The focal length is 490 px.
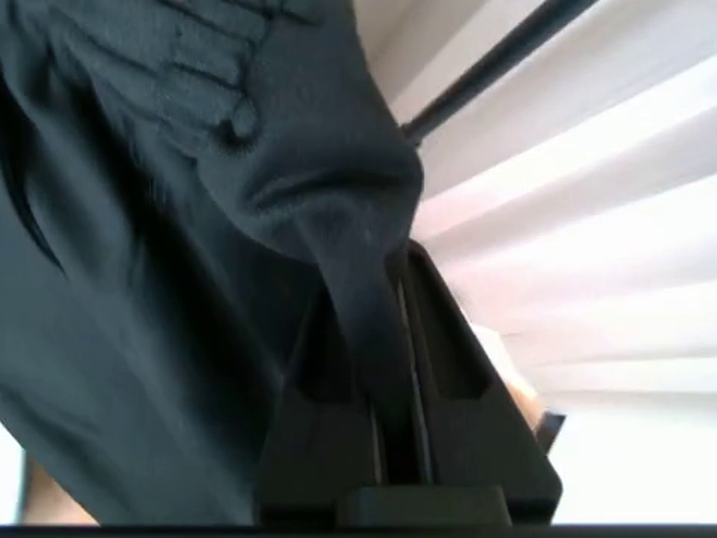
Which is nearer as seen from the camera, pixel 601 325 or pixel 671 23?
pixel 671 23

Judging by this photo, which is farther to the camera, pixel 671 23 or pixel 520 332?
pixel 520 332

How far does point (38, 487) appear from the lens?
29.02 inches

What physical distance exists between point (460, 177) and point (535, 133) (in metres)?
0.210

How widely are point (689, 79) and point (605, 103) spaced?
0.111 meters

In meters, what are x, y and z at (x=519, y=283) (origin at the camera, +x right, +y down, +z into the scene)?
(0.382, 0.034, 1.164)

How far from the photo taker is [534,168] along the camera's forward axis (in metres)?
0.894

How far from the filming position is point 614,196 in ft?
2.723

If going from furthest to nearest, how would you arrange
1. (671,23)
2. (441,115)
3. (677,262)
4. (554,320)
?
(554,320)
(677,262)
(671,23)
(441,115)

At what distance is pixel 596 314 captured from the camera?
3.548 feet

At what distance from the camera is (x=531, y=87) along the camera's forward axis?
782 mm

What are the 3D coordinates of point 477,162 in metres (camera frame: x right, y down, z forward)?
(0.236, -0.213, 0.969)

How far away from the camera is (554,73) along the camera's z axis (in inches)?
29.02

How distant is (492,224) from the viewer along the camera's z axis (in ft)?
3.530

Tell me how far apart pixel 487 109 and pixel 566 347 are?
680 millimetres

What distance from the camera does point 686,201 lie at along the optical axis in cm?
75.5

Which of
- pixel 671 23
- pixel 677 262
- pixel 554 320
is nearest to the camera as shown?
pixel 671 23

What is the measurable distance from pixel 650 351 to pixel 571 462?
0.436 metres

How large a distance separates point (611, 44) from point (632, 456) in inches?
39.34

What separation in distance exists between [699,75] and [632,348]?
0.659m

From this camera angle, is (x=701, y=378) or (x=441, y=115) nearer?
(x=441, y=115)

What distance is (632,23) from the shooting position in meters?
0.621

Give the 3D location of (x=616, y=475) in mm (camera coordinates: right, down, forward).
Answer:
(634, 509, 1199)
